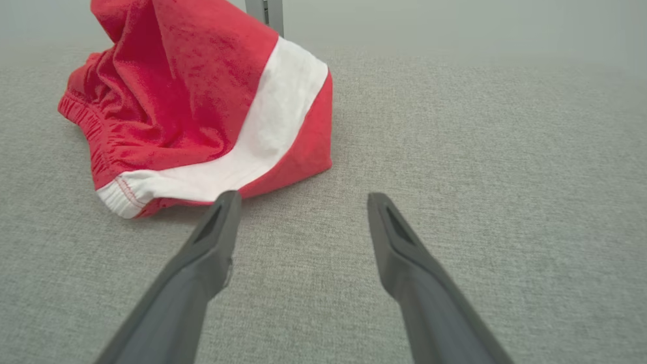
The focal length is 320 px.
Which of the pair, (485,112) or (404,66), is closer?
(485,112)

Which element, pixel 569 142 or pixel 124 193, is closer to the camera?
pixel 124 193

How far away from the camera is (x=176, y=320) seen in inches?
2.50

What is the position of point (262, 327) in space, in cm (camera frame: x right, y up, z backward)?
(-2.8, -6.6, -14.6)

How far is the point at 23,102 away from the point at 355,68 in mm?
319

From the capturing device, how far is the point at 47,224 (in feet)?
0.57

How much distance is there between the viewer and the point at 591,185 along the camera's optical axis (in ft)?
0.72

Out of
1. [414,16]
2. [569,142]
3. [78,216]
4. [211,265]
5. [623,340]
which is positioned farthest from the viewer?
[414,16]

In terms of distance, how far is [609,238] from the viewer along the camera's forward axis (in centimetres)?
19.0

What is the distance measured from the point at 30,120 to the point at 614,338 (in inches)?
16.06

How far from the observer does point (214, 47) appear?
0.16 m

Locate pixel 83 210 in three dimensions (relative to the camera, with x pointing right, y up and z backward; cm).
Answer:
(-14.7, -1.8, -18.2)

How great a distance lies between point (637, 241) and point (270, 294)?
204 mm

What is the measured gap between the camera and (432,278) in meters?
0.08

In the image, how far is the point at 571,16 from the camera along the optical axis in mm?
620

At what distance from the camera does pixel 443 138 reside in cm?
24.3

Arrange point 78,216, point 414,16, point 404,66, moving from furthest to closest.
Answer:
point 414,16 → point 404,66 → point 78,216

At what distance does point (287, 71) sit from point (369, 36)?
0.55 m

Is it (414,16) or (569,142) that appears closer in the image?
(569,142)

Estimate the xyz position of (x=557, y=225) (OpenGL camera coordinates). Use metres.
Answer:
(0.132, -0.025, -0.193)

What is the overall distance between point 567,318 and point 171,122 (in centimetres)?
23.0

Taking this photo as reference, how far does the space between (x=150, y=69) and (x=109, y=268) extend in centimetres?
11.6

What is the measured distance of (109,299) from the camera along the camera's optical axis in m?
0.15
